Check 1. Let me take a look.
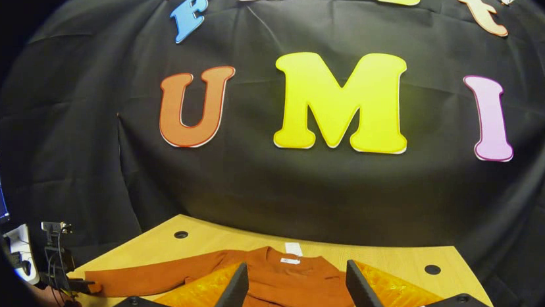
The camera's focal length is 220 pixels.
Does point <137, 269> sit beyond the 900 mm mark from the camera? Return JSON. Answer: {"result": false}
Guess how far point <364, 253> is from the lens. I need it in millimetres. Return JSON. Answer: {"result_mm": 554}
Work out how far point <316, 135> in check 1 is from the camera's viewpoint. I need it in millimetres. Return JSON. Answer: {"result_mm": 568}
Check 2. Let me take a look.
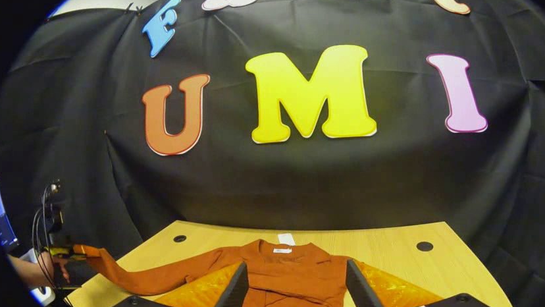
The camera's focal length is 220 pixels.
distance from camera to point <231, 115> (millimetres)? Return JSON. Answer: {"result_mm": 663}
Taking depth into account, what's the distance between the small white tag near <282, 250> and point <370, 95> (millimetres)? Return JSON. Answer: {"result_mm": 588}
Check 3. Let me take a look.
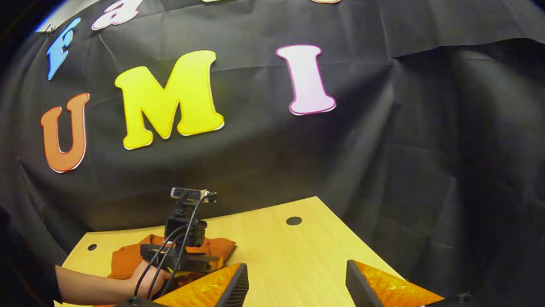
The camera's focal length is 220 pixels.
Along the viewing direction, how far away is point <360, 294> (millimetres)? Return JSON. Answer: {"result_mm": 90}
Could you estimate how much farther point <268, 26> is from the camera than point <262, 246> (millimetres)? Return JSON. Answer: {"result_mm": 126}
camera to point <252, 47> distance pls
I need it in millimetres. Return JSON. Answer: {"result_mm": 684}
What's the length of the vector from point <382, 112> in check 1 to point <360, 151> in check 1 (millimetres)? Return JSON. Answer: {"result_mm": 139}
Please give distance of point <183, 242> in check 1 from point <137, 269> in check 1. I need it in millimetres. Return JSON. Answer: {"result_mm": 223}
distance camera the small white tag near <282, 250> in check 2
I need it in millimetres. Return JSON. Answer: {"result_mm": 578}
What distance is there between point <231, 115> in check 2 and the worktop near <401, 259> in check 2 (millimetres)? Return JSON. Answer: {"result_mm": 709}
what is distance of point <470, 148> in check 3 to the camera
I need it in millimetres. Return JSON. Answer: {"result_mm": 447}
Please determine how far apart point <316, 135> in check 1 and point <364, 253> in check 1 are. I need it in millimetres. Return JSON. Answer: {"result_mm": 447}
